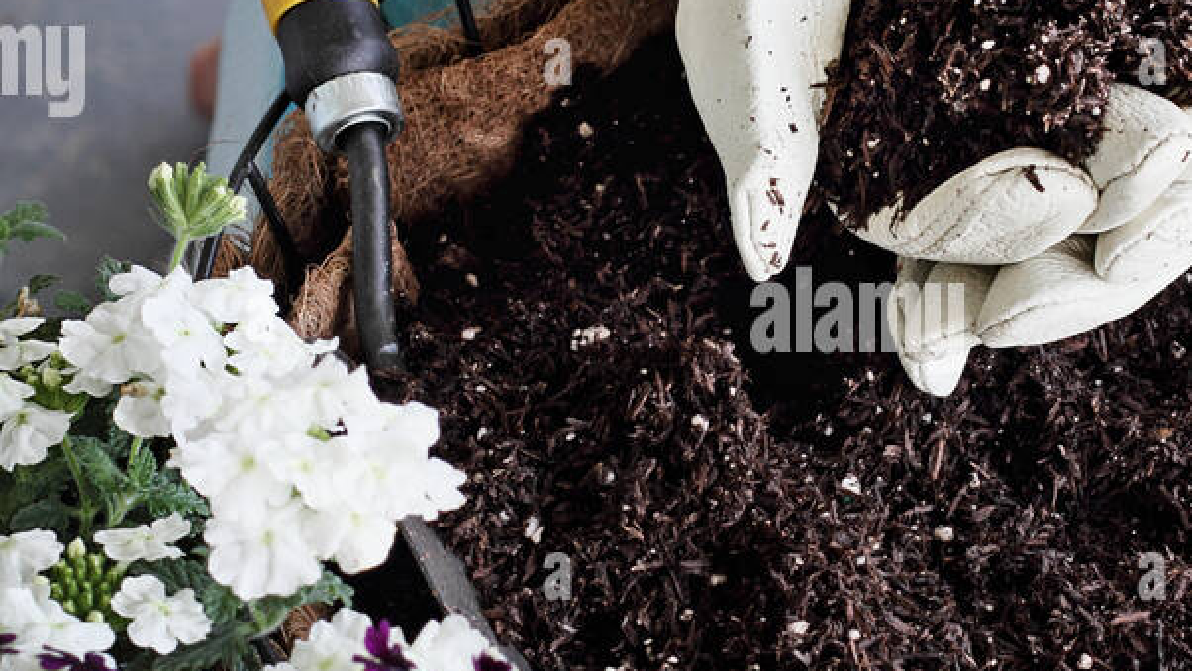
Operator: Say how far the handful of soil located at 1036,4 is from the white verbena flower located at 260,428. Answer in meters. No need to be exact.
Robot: 0.21 metres.
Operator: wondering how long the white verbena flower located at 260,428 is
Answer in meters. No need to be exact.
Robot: 0.07 metres.
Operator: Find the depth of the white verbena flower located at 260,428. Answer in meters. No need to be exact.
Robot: 0.51 metres.
